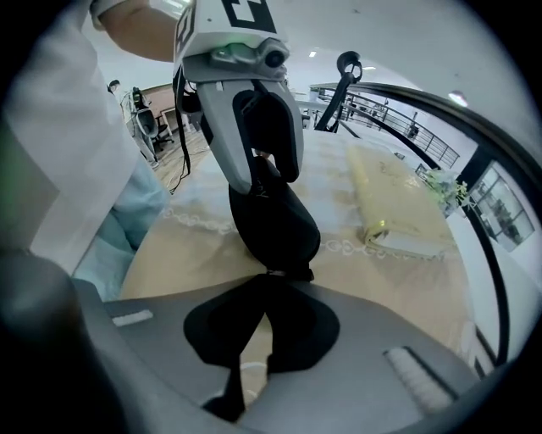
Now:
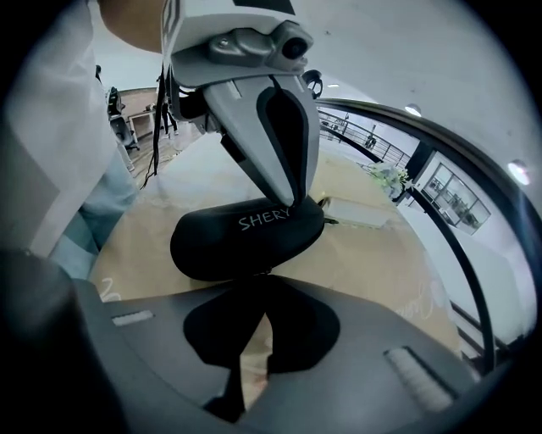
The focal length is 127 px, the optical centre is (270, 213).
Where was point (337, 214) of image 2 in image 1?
[390, 244]
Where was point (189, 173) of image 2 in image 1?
[217, 179]
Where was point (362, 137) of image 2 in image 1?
[404, 125]
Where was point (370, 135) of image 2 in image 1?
[412, 123]
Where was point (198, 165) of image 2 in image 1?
hidden
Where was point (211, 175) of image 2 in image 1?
hidden
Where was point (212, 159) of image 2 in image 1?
hidden
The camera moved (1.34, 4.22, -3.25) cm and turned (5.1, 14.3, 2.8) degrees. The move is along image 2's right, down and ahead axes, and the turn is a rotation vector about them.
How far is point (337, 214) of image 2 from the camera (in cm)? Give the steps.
Same point in image 1: (390, 244)
Lens distortion: too large to triangulate
Estimated depth: about 18.4 cm
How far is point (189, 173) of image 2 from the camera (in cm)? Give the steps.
Same point in image 1: (217, 179)
Lens distortion: too large to triangulate
Estimated depth: about 21.7 cm
